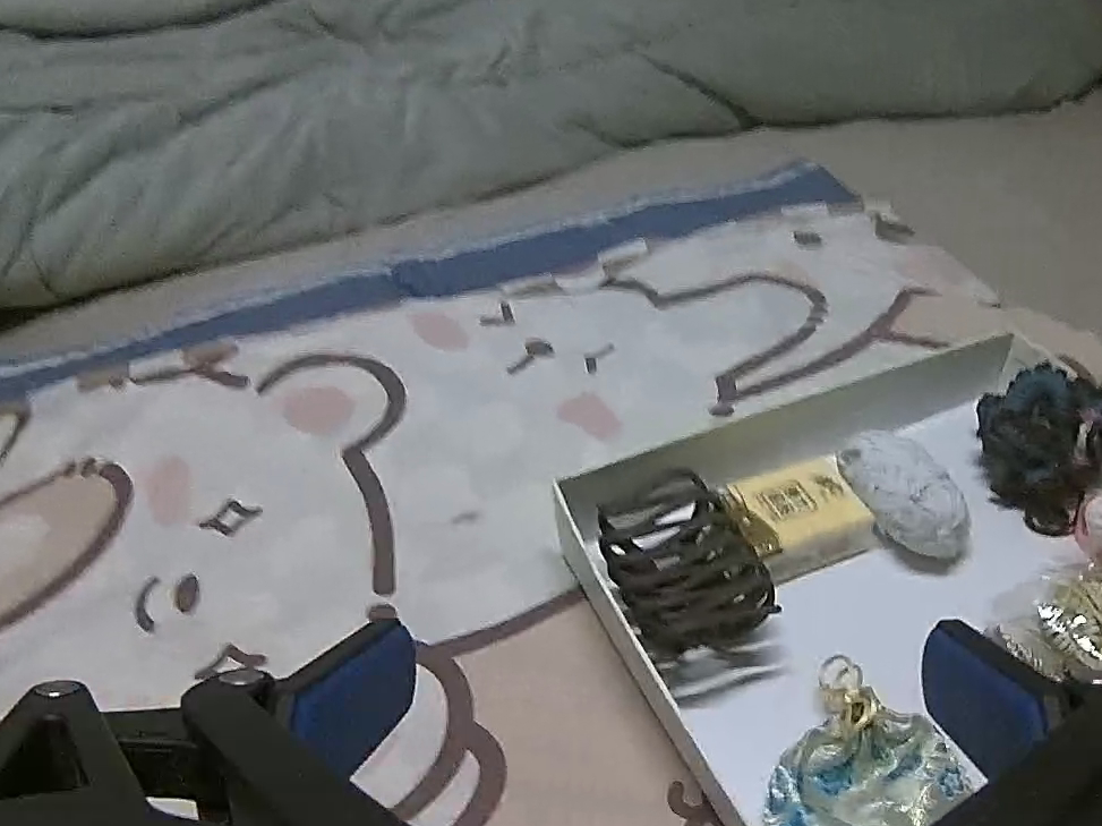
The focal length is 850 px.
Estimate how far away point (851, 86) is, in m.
0.896
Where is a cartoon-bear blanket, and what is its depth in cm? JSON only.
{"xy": [240, 466], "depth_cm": 45.3}
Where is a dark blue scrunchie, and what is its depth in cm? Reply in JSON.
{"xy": [1050, 429], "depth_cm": 43.2}
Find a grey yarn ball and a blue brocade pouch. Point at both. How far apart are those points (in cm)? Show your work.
Grey yarn ball: pixel (906, 512), depth ≈ 41.1 cm
Blue brocade pouch: pixel (857, 778), depth ≈ 32.2 cm
Offset in the image plane ≈ 11.0 cm
Depth offset = 41.1 - 32.2 = 8.9 cm
Straight-line distance = √(offset in the image plane² + depth offset²) = √(11.0² + 8.9²) = 14.1 cm
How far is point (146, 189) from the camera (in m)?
0.603
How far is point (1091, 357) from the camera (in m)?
0.528
